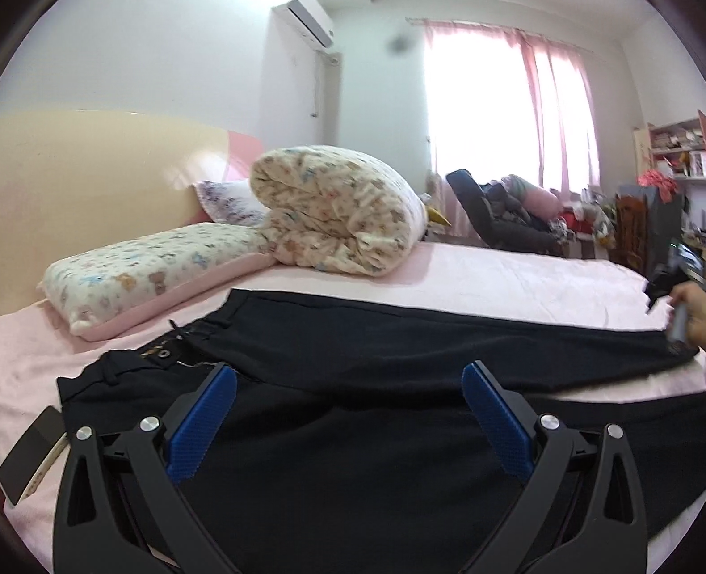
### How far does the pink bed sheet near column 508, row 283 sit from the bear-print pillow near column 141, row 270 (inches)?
~33.5 in

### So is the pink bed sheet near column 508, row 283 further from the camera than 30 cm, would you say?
yes

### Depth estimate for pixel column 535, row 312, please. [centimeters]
Roughly 48.4 cm.

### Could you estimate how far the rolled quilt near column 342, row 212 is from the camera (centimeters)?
About 70.3 cm from the camera.

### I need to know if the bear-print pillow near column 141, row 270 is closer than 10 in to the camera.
no

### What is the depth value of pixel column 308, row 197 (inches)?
Pixel column 308, row 197 sits about 29.0 in away.

